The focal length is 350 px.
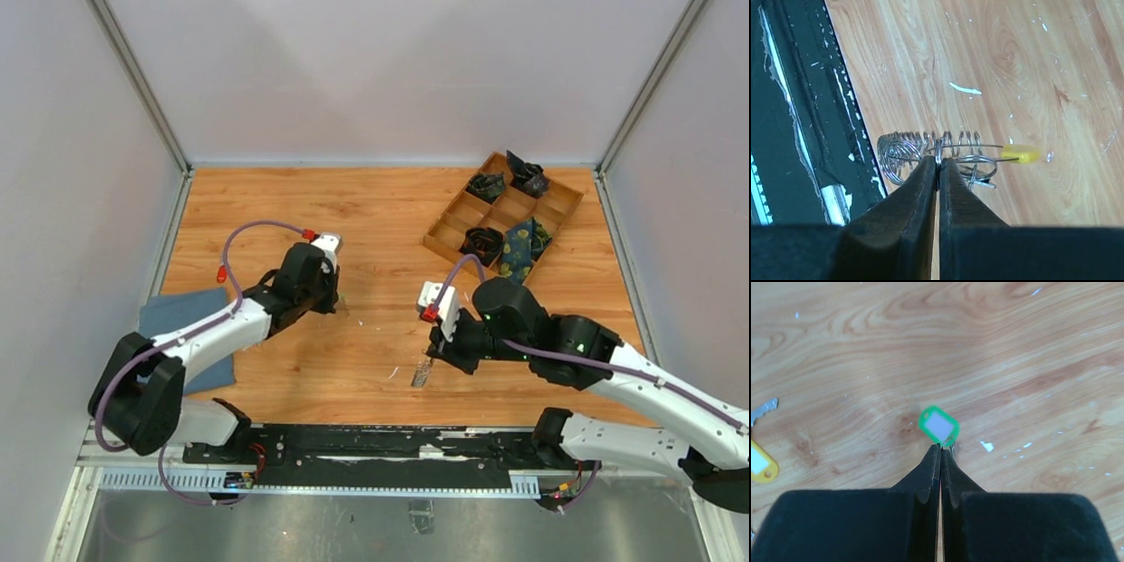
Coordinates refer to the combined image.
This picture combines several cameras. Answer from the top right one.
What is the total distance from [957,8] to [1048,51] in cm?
10.7

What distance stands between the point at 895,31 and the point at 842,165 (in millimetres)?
150

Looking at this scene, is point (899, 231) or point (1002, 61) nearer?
point (899, 231)

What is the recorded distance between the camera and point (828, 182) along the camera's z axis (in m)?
0.370

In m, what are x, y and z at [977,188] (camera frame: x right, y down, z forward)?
(0.041, 0.049, 0.364)

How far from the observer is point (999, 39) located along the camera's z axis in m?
0.363

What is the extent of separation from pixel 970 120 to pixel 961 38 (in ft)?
0.283

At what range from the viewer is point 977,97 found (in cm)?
36.4

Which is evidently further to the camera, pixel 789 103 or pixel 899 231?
pixel 789 103

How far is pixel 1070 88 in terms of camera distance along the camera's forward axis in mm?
360

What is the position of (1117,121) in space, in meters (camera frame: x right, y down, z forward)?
(0.189, -0.019, 0.358)

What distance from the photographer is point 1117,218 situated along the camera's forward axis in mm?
358

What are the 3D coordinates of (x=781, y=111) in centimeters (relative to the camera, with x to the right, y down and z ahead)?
(-16.1, -3.0, 37.0)

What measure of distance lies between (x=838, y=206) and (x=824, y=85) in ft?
0.412

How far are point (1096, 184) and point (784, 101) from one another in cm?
33.5

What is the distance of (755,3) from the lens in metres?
0.371

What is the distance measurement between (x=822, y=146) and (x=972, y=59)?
17.9 cm

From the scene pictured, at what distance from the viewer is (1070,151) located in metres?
0.360

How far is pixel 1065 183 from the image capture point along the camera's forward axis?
0.360 meters

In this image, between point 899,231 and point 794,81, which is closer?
point 899,231

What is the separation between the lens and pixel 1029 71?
1.186 feet
